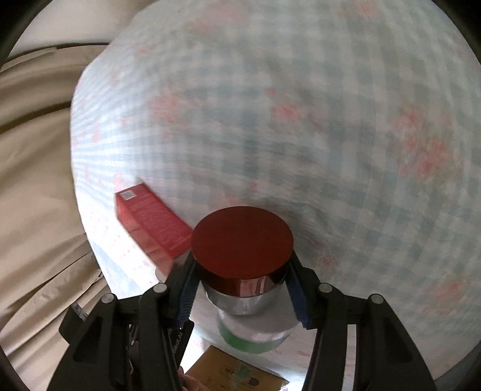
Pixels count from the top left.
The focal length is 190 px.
From the viewpoint of this photo, the red box is 16 cm away.
To fit around the red-lidded jar, the fingers should spread 5 cm.
The Euclidean distance from the red box at (157, 230) to the red-lidded jar at (243, 247) measures 10 cm.
The red-lidded jar appears at a camera distance of 10 cm.
